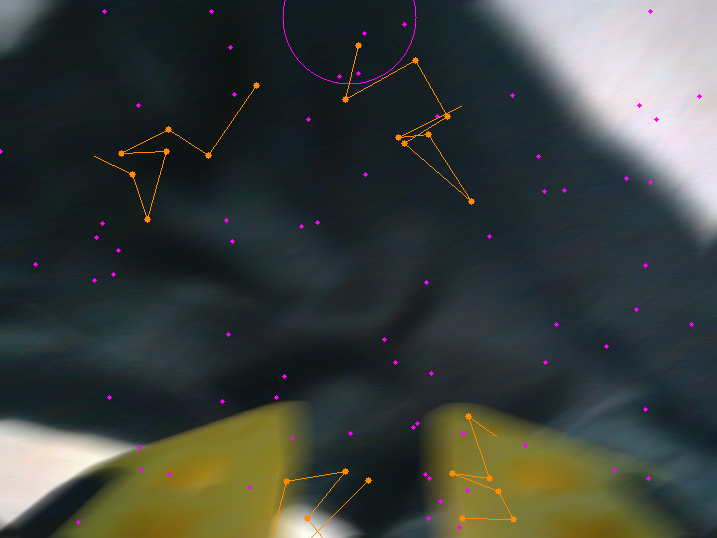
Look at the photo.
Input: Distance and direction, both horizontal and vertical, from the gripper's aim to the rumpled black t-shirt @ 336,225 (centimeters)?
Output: Left: 1.1 centimetres; up: 1.4 centimetres.
